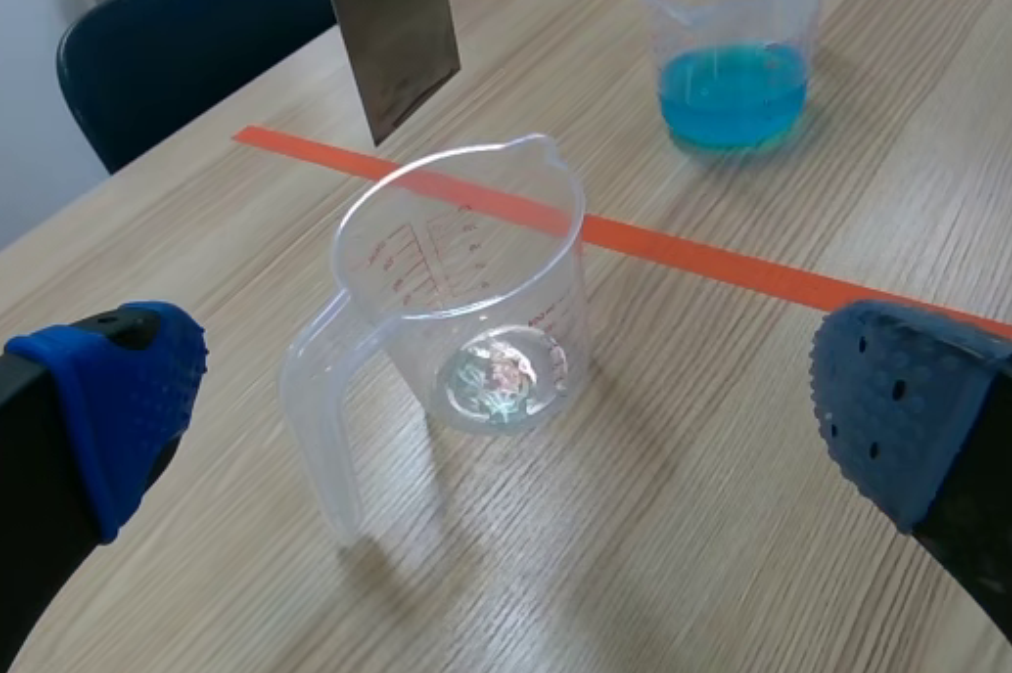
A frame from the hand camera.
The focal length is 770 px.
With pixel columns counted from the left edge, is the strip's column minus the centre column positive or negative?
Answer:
Positive
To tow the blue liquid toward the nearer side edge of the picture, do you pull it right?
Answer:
Yes
